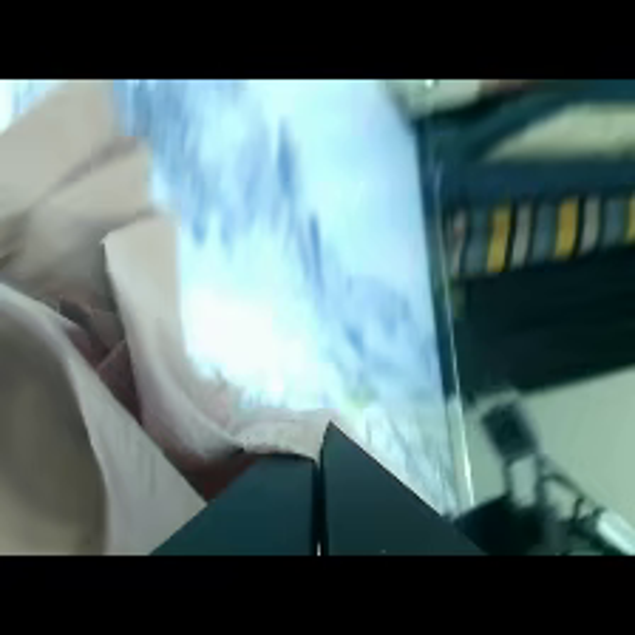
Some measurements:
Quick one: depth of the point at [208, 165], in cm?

57.9 centimetres.

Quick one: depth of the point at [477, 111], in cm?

121.0 centimetres.

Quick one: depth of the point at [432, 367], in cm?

102.9 centimetres.

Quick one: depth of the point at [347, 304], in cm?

79.1 centimetres.

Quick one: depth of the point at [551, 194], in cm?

113.6 centimetres.

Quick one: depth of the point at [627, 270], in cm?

117.1 centimetres.

